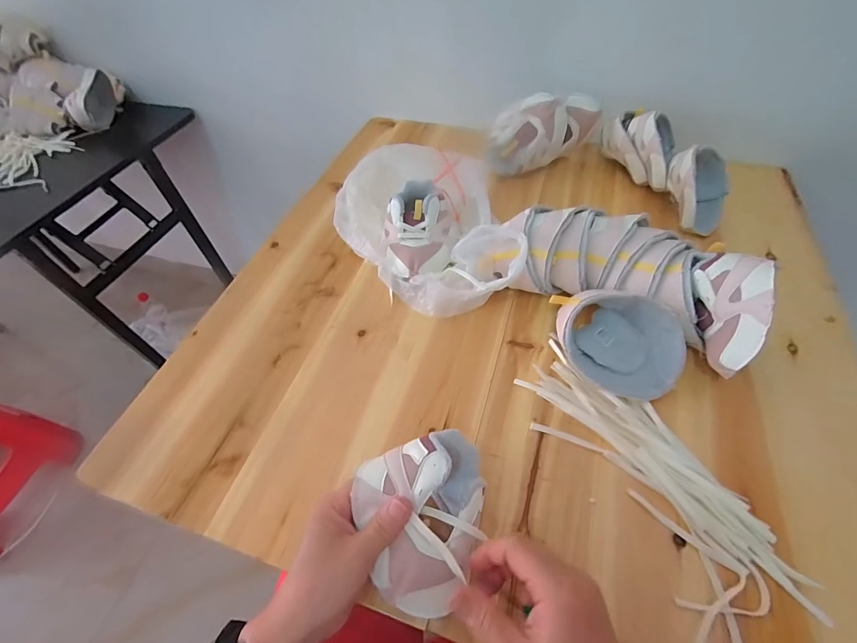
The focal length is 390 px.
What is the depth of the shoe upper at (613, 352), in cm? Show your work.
Edge pixels: (558, 341), (686, 341)
Physical span ≈ 13.7 cm
Span in the image = 686 − 558 = 128 px
Distance = focal length × physical span ÷ span in the image = 390 × 13.7 ÷ 128 = 41.7 cm
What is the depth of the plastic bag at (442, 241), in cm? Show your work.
Edge pixels: (374, 149), (485, 303)
Physical span ≈ 26.2 cm
Span in the image = √((485 − 374)² + (303 − 149)²) = 190 px
Distance = focal length × physical span ÷ span in the image = 390 × 26.2 ÷ 190 = 53.8 cm
